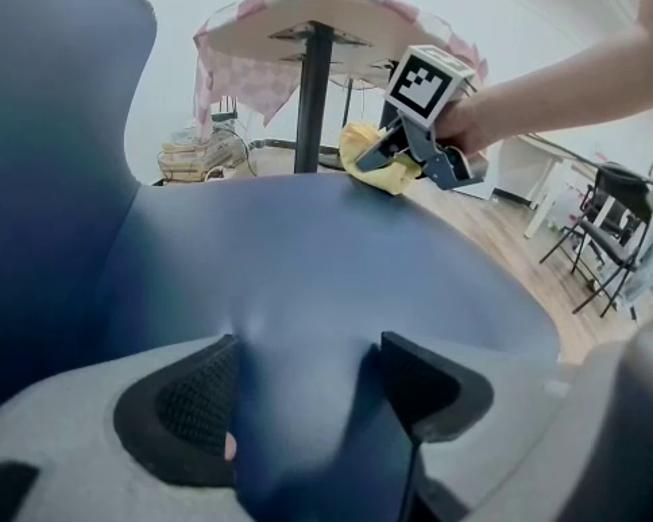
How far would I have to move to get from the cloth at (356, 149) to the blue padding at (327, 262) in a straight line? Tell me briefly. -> 21.5 centimetres
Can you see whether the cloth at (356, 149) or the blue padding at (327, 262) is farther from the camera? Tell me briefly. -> The cloth, by depth.
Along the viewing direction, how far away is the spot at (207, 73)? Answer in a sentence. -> The camera is 32.1 centimetres from the spot at (207, 73).
